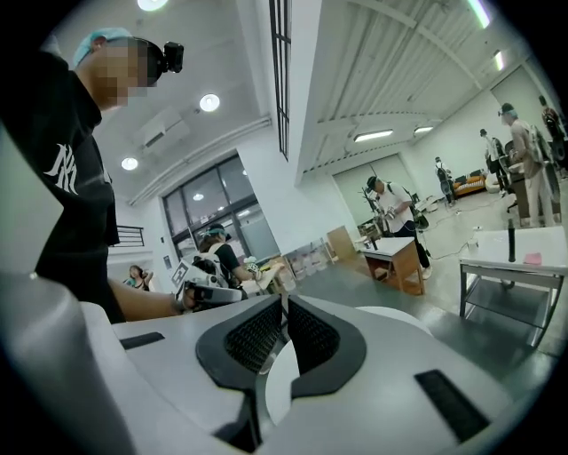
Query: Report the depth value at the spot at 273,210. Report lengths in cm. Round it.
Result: 391
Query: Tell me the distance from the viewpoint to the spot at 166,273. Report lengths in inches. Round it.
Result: 149
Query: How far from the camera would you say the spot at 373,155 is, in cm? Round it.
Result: 400
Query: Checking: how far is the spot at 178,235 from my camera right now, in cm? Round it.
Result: 418
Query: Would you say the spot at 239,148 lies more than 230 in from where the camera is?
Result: no
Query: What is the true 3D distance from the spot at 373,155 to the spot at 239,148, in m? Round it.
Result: 4.77
